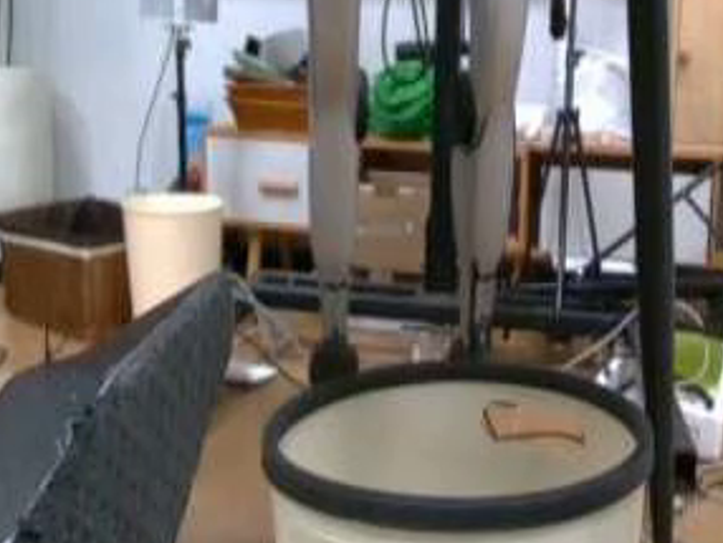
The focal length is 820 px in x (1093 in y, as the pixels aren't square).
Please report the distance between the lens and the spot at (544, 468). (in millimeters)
Its depth is about 538 millimeters.
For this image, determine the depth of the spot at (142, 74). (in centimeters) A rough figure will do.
291 centimeters from the camera.
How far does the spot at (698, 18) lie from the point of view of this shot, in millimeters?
It's 2065 millimeters away.
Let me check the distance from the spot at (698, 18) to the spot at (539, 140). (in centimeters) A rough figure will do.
About 49 centimeters.
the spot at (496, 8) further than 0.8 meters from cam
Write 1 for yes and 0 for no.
1
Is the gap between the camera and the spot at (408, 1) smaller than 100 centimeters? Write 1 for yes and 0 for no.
0
